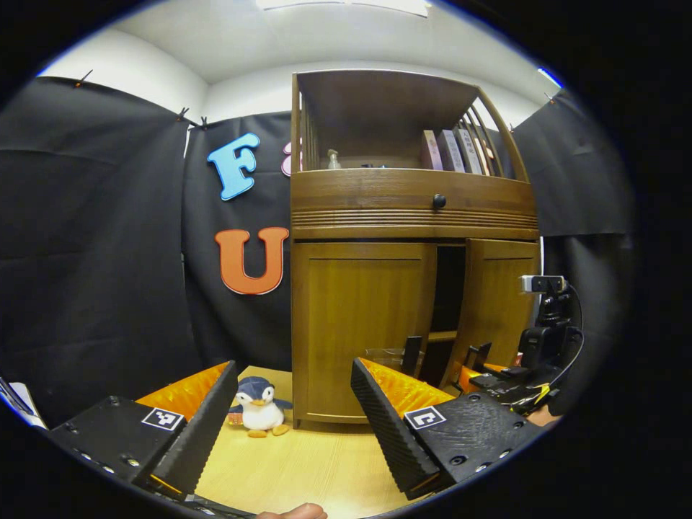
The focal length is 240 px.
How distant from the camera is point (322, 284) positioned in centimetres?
40.4

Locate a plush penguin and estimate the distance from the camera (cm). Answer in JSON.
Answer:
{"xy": [260, 407], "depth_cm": 42.0}

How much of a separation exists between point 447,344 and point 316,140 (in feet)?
2.45

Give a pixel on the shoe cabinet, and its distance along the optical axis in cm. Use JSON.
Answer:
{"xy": [414, 217], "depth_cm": 39.7}

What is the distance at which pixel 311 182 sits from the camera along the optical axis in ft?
1.31

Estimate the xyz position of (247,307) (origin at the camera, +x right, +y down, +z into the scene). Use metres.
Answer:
(-0.384, 0.219, 0.835)

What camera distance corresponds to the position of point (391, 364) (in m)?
0.42

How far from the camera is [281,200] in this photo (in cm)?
84.8

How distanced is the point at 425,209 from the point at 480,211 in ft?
0.40

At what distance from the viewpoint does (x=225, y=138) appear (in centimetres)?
80.2

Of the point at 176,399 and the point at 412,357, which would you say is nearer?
the point at 176,399

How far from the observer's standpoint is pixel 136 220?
53.2 centimetres

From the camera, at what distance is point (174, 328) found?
2.149 ft

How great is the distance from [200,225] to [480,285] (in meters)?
0.94

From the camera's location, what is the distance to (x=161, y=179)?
24.02 inches

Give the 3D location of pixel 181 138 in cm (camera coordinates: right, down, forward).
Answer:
(-66.0, -59.9, 66.2)

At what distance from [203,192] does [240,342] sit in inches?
29.09

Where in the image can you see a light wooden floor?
(309, 461)

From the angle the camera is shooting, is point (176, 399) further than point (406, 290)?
No
